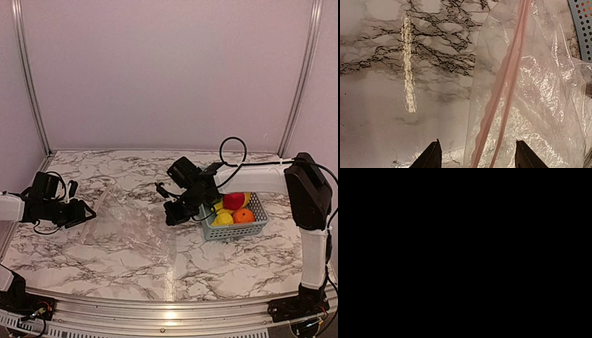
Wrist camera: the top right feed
tcp to the zipper at pixel <511, 63> along the approach axis, how far
11.2 centimeters
wrist camera: gripper needs up or down to point at the zipper at pixel <511, 63>?
up
What lateral offset do the fingertips have to make up to be aligned with the zipper at pixel <511, 63>?
4.1 centimeters right
